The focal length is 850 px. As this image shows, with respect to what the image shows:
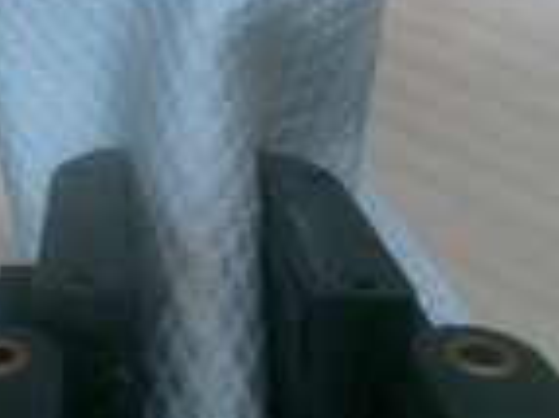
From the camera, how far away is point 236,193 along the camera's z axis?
93 millimetres

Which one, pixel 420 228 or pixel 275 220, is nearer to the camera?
pixel 275 220

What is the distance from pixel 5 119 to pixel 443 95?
0.380 ft

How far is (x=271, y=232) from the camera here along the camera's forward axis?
9.0 centimetres

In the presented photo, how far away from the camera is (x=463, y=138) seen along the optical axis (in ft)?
0.661

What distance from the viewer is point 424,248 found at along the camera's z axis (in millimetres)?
190

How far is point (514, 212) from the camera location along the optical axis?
7.64 inches

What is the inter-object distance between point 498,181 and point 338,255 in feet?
0.399

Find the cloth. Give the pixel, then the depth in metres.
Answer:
(201, 29), 0.097 metres

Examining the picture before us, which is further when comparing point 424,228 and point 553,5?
point 553,5

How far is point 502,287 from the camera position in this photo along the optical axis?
0.613ft

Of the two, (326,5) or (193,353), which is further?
(326,5)

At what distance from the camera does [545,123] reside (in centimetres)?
20.4

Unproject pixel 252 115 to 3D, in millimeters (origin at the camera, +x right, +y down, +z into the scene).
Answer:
(-3, -11, 100)

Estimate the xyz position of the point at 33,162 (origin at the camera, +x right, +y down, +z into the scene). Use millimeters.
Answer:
(-36, -7, 119)

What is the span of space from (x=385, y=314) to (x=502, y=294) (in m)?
0.114

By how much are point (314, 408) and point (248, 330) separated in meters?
0.012

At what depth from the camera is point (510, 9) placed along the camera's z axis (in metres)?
0.217
